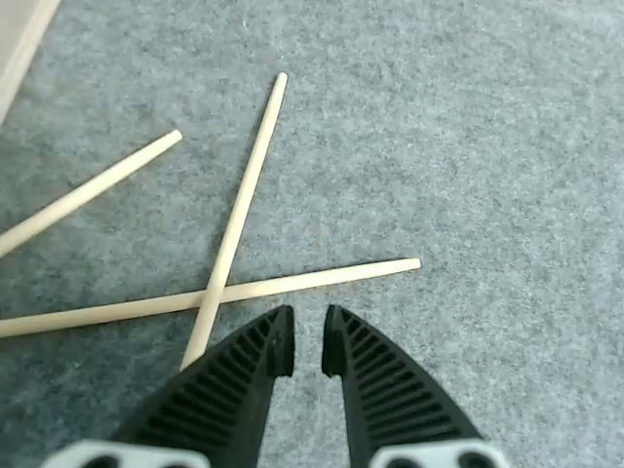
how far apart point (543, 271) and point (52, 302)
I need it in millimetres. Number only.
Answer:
196
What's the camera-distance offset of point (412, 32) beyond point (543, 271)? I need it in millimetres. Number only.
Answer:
45
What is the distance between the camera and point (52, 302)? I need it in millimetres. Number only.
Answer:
147
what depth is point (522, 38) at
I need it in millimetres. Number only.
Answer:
265
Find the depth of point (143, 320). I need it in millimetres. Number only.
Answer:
151
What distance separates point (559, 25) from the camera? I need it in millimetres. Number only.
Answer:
281
